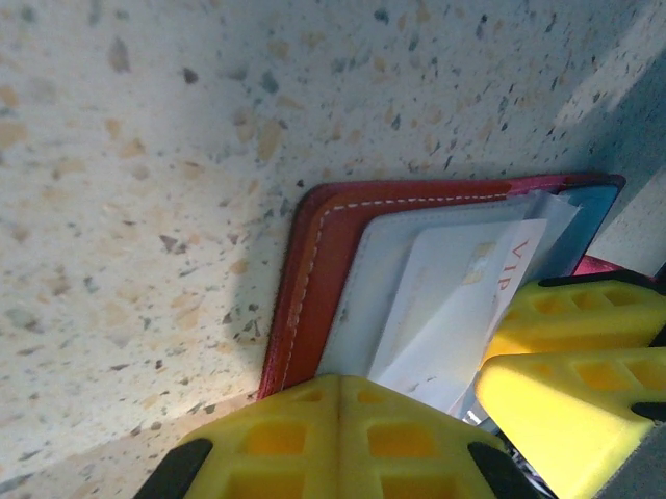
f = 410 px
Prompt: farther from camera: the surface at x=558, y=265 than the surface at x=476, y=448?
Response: Yep

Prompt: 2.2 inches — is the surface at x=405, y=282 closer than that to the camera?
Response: Nope

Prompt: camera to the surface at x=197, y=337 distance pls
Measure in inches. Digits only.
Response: 2.5

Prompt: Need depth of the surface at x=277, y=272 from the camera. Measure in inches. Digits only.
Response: 2.7

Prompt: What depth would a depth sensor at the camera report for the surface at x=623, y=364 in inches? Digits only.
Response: 4.2

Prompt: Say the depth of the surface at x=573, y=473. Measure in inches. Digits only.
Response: 4.1

